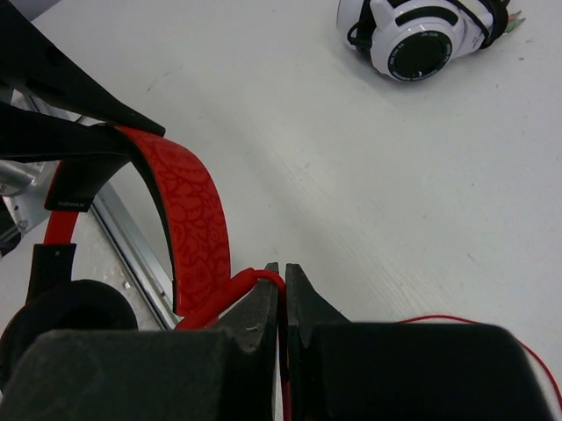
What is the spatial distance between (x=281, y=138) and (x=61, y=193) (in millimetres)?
257

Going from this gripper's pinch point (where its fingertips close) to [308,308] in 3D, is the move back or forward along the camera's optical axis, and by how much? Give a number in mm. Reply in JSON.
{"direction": "back", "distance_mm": 57}

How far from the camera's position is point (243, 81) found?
0.46 metres

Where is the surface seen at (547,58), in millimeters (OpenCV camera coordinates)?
(308, -182, 401)

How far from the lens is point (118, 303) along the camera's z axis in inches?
9.96

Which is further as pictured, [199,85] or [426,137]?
[199,85]

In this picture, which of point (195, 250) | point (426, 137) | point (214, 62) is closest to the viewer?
point (195, 250)

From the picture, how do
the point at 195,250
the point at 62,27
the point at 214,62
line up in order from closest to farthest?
1. the point at 195,250
2. the point at 214,62
3. the point at 62,27

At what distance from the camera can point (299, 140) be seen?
1.380 feet

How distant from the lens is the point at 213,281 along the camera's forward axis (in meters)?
0.16

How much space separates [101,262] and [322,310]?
1.301 ft

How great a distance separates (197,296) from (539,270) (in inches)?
13.67

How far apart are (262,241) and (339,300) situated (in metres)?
0.11

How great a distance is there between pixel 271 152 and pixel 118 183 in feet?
0.67

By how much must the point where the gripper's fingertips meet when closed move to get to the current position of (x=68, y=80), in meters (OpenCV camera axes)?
(-0.094, -0.082, 0.002)

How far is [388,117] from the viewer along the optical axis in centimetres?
41.1

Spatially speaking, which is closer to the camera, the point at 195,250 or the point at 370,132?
the point at 195,250

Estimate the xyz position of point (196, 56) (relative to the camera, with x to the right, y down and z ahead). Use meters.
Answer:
(-0.125, -0.220, 0.483)

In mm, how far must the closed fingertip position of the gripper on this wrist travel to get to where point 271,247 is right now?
241

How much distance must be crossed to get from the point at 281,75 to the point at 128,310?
0.34m

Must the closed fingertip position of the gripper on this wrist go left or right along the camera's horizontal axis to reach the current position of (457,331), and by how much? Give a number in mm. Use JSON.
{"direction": "right", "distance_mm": 19}

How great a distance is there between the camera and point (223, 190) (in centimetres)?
41.8

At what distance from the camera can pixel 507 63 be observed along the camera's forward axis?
0.41 meters

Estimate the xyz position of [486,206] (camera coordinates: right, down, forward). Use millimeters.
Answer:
(214, -7, 365)

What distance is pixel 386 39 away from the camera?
14.06 inches

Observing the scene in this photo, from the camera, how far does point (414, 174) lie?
0.39 m

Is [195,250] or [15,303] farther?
[15,303]
